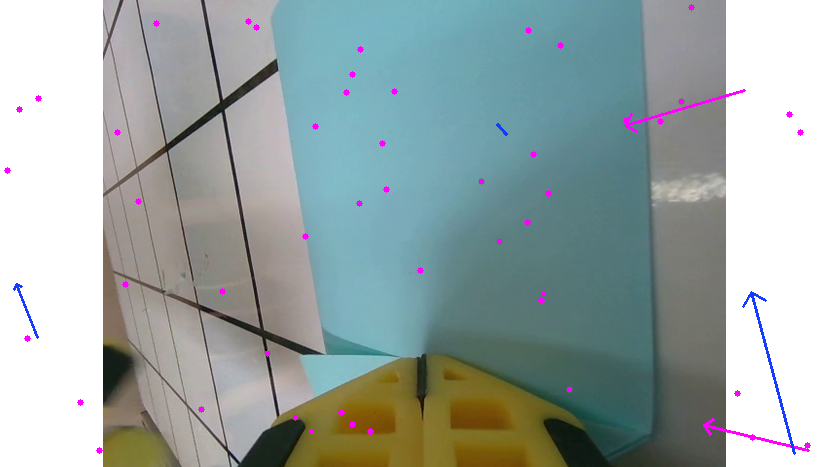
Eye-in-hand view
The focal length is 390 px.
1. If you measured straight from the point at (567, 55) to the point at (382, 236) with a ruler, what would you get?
About 0.059 m
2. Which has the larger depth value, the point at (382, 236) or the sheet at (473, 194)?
The point at (382, 236)
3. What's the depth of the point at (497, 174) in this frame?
About 0.073 m
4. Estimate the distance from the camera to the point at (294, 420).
About 0.063 m
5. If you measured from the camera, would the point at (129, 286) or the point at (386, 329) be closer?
The point at (386, 329)
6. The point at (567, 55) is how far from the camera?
About 0.060 m
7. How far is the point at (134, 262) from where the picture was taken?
About 0.391 m
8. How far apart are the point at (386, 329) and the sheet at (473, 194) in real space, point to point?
About 0.048 m
